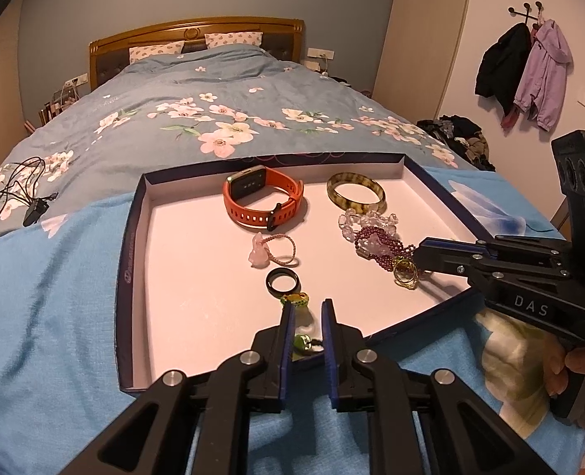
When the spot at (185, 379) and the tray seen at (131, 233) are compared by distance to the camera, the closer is the spot at (185, 379).
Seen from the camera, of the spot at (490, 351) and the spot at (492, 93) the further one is the spot at (492, 93).
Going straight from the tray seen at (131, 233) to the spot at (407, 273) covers 21.1 centimetres.
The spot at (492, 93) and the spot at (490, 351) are 168.9 centimetres apart.
